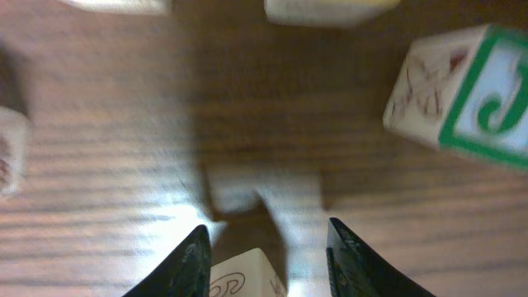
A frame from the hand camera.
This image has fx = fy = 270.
end effector lateral offset to the block @ (x=457, y=106) - 50 mm to the right
